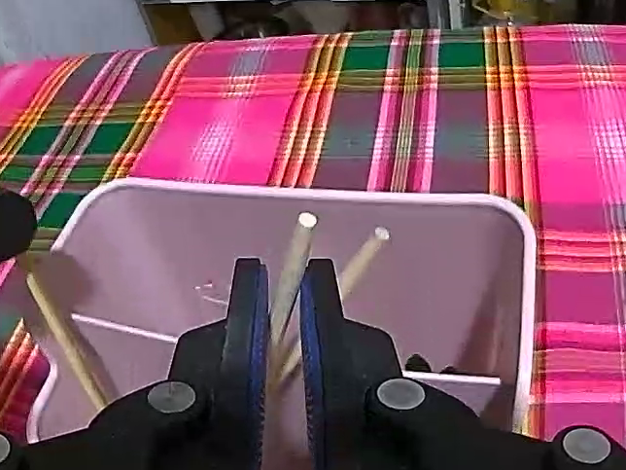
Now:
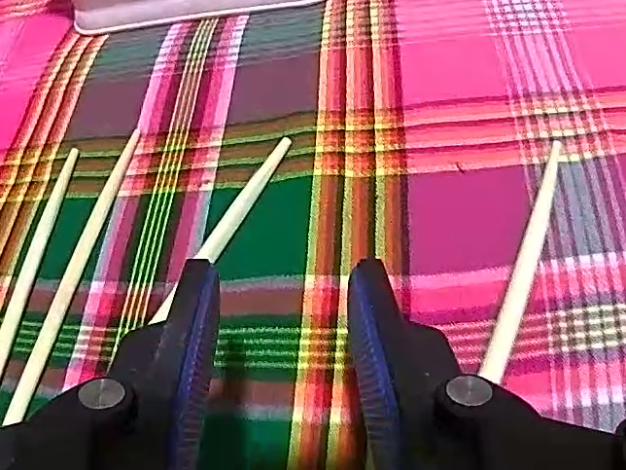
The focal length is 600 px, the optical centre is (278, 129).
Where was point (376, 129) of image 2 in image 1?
out of view
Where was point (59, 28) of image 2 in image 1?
out of view
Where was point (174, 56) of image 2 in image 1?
out of view
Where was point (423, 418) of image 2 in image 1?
on the gripper
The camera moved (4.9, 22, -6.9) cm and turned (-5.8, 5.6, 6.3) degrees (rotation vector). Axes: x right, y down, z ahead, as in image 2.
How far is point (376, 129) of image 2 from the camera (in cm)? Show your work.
Same point in image 1: out of view, so can't triangulate
Depth by eye ≈ 20.9 cm
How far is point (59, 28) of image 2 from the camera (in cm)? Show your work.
Same point in image 1: out of view, so can't triangulate
Depth by eye ≈ 31.5 cm
